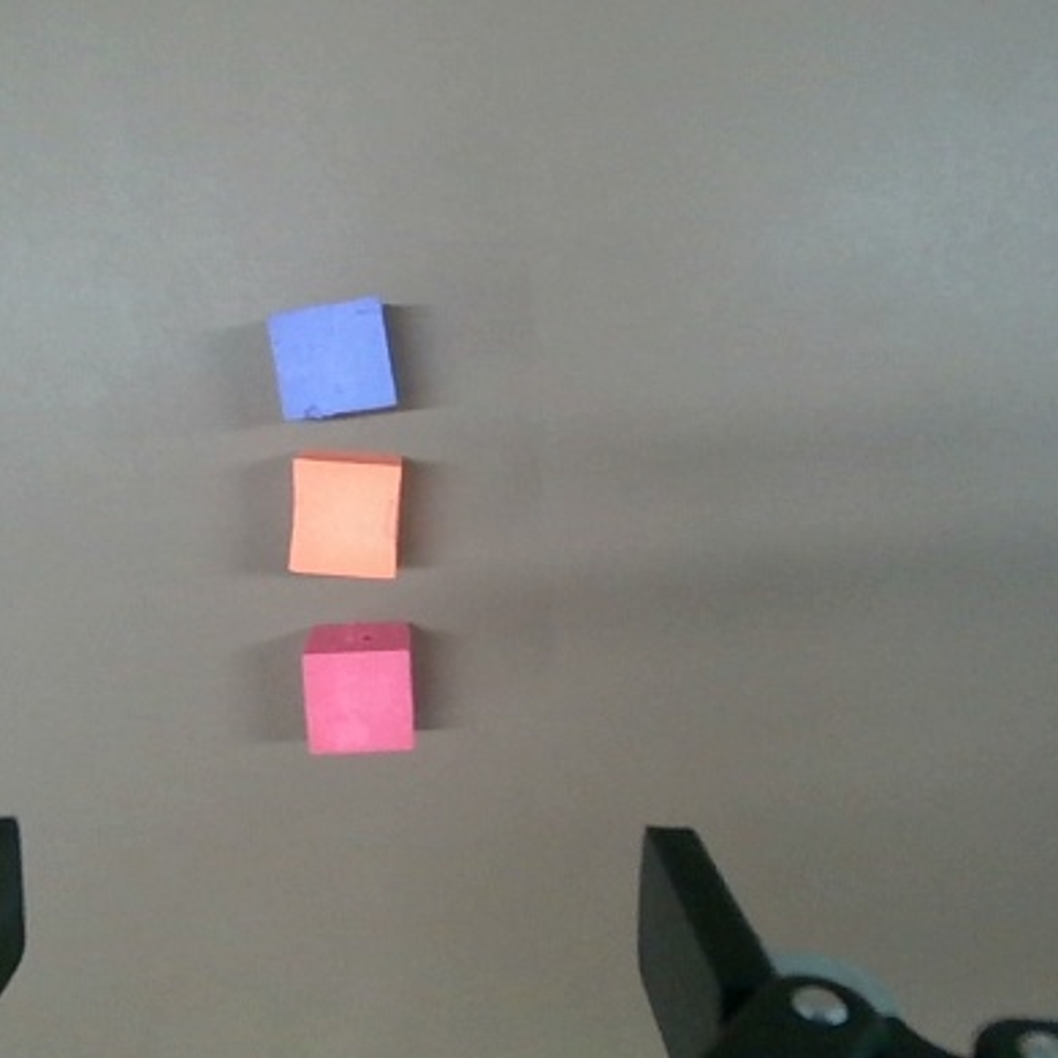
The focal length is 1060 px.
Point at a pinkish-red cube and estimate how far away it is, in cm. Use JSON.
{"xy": [356, 665], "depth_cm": 59.0}
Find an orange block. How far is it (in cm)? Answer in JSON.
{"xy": [345, 492], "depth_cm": 57.9}
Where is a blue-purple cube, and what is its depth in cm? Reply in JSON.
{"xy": [326, 348], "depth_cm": 56.5}
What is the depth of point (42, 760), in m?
0.659
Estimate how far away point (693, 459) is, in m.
0.633
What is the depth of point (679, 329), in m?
0.623
